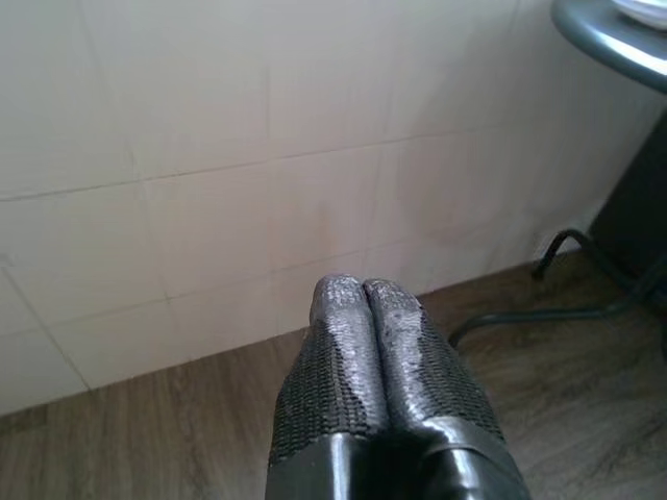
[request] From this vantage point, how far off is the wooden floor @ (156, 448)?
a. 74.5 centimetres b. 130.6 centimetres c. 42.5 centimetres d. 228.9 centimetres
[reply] a
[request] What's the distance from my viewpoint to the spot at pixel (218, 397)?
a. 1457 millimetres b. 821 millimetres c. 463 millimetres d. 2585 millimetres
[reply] b
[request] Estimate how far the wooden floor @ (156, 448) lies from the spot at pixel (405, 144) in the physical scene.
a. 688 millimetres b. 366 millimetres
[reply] a
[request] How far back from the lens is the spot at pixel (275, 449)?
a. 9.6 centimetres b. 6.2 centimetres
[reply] b
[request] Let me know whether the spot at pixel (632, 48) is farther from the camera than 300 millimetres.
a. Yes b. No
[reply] a
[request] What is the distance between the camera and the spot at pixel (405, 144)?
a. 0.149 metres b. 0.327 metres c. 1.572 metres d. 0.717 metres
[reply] d
